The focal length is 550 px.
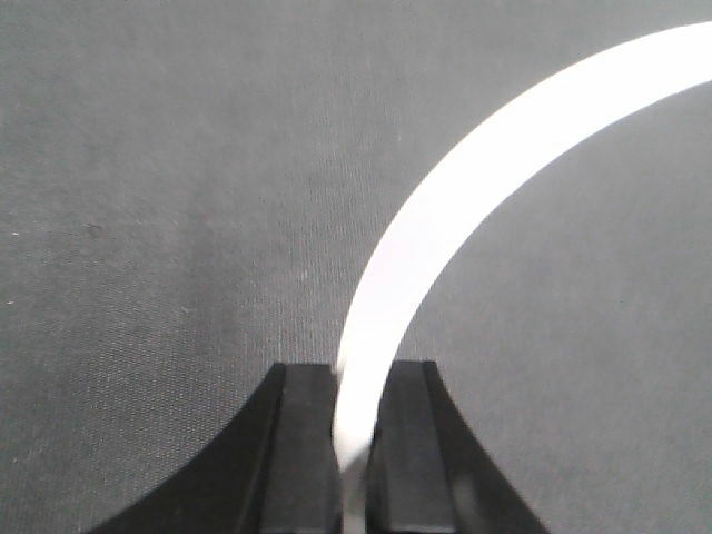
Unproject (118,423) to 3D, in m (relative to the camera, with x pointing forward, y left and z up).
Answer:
(0.291, 0.119, -0.096)

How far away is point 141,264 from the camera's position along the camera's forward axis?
12.99 inches

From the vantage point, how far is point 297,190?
0.36m

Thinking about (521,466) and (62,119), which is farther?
(62,119)

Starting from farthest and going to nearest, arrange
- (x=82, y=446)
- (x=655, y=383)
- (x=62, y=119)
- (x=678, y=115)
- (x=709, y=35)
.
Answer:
(x=678, y=115)
(x=62, y=119)
(x=655, y=383)
(x=82, y=446)
(x=709, y=35)

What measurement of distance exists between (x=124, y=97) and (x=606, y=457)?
379mm

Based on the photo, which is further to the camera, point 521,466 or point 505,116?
point 521,466

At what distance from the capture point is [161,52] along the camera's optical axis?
0.41m

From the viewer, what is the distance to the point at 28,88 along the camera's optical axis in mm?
386

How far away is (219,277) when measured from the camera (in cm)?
32.8

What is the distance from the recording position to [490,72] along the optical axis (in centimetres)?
43.3

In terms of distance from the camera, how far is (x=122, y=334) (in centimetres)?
31.1

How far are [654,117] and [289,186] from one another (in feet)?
0.95

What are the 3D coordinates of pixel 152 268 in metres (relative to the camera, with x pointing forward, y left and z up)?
(0.329, 0.114, -0.016)

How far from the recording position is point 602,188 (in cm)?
38.9

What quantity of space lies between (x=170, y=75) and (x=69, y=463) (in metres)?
0.26

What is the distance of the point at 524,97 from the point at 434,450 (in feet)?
0.19
